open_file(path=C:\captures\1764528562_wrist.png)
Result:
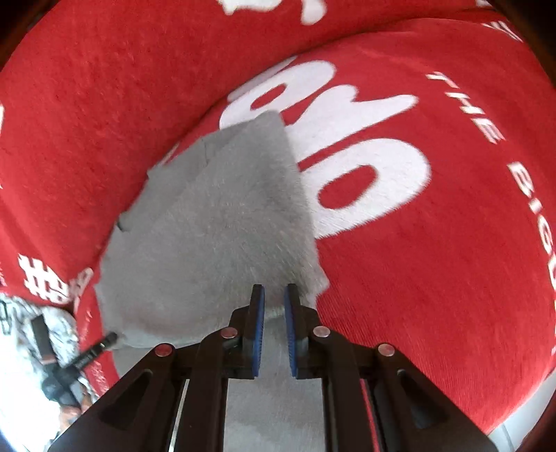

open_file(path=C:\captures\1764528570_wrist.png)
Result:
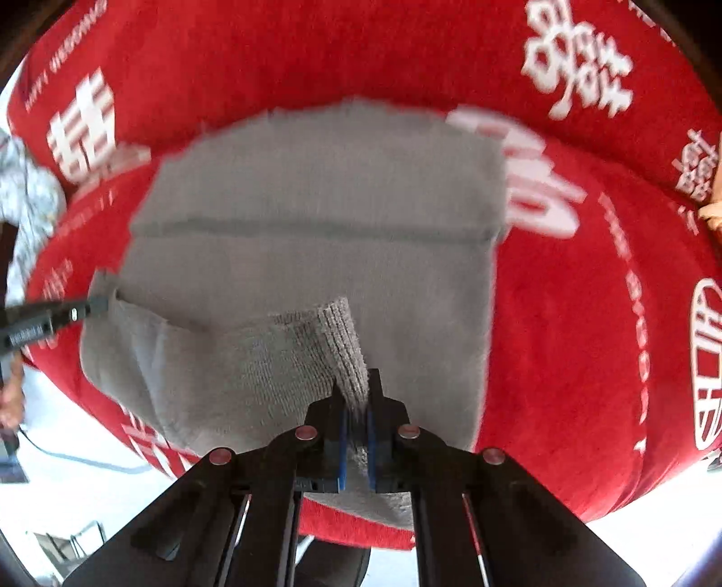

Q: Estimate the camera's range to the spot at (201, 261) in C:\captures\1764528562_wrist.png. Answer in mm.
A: 183 mm
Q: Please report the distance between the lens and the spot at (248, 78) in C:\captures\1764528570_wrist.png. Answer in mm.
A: 264 mm
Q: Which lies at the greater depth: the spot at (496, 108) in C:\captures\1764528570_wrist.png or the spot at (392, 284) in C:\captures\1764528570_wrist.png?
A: the spot at (496, 108) in C:\captures\1764528570_wrist.png
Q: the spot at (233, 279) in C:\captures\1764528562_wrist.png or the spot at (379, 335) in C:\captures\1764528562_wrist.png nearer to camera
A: the spot at (379, 335) in C:\captures\1764528562_wrist.png
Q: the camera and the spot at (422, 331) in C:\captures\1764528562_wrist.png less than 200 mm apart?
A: yep
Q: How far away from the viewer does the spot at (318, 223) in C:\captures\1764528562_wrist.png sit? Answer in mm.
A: 146 mm
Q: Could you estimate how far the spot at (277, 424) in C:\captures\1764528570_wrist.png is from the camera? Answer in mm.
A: 137 mm
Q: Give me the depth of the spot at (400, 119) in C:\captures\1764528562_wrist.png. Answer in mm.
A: 127 mm
